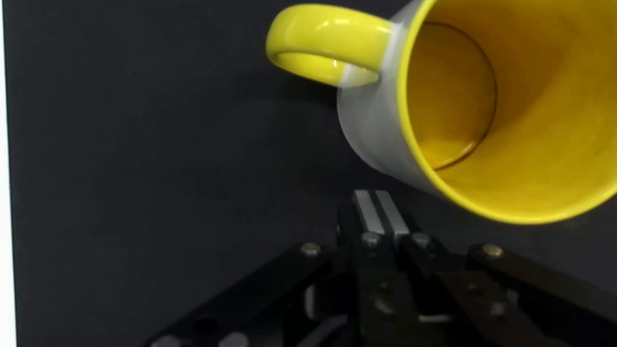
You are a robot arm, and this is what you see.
The depth of the mug at (x=540, y=90) is 17.6 cm.
The depth of point (x=76, y=188) is 20.2 cm.
The depth of point (x=458, y=5) is 17.9 cm.
The depth of point (x=216, y=8) is 19.9 cm.
The depth of point (x=471, y=117) is 21.8 cm.
The depth of point (x=101, y=73) is 19.6 cm.
Point (x=314, y=318) has a depth from the camera of 11.6 cm.
